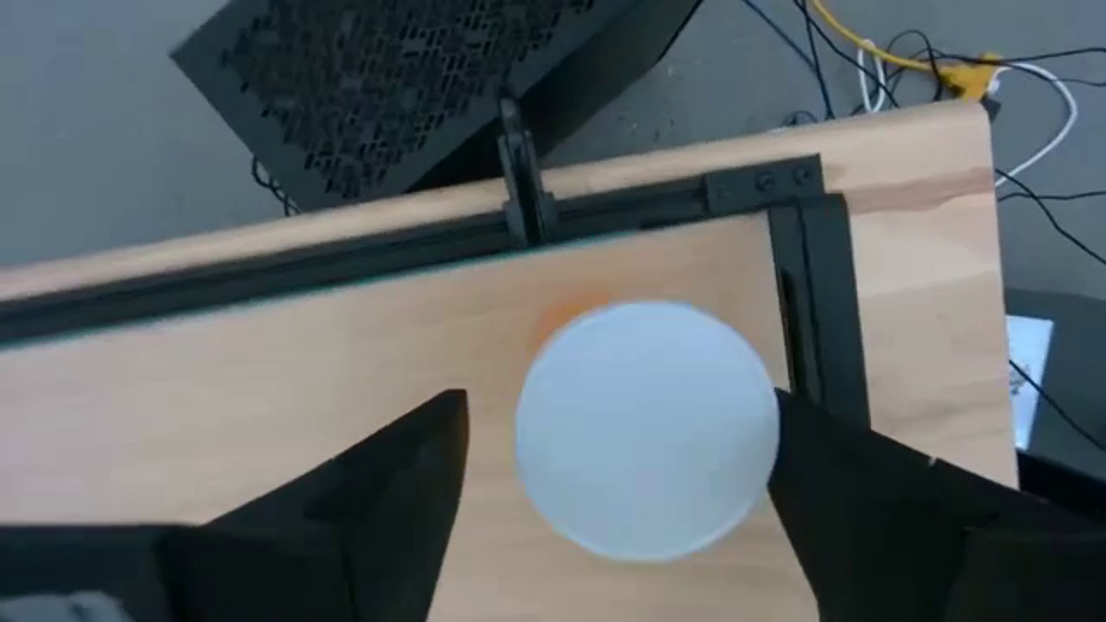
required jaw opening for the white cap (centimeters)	4.2
